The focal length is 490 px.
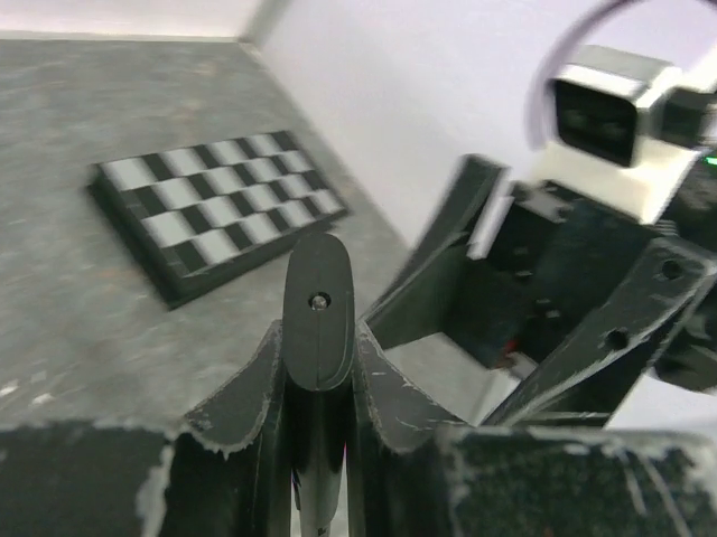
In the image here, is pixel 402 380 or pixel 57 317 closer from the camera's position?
pixel 402 380

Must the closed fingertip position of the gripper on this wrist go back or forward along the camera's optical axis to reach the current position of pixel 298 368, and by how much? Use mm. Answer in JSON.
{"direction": "back", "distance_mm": 52}

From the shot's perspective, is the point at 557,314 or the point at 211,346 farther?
the point at 211,346

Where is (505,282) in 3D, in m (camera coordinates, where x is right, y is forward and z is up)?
(0.074, 0.252, -0.007)

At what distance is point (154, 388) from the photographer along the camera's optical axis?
0.42m

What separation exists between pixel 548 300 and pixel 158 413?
33.3 cm

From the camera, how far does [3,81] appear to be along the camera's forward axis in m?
0.47

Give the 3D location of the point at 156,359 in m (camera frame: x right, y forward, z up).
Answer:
(-0.186, 0.432, -0.084)

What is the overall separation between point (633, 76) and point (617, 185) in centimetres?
4.8

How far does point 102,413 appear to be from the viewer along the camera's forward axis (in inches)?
14.87

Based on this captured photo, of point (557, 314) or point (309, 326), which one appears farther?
point (557, 314)

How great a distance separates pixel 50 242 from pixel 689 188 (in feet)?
1.57

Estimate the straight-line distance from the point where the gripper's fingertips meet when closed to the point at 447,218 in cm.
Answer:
12.2

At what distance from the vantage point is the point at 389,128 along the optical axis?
0.81m

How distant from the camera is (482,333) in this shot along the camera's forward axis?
10.32 inches

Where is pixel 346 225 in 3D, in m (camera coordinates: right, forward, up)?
(-0.019, 0.745, 0.066)

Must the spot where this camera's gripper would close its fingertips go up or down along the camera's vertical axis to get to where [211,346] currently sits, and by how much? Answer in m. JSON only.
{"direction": "down", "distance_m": 0.059}

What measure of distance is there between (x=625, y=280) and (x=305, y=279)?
15.1 cm

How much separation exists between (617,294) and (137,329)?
1.281 feet

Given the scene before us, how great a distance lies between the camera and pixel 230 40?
0.80 metres

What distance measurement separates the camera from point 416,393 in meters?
0.09

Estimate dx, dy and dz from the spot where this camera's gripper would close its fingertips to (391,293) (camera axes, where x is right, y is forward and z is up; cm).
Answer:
(2.7, 8.7, 0.7)

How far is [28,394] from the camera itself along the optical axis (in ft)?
1.15

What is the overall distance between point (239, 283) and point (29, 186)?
8.91 inches

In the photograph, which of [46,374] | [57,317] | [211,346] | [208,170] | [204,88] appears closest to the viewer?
[46,374]

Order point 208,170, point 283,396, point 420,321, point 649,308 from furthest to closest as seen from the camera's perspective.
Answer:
point 208,170 → point 420,321 → point 649,308 → point 283,396

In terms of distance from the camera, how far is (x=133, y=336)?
1.407 ft
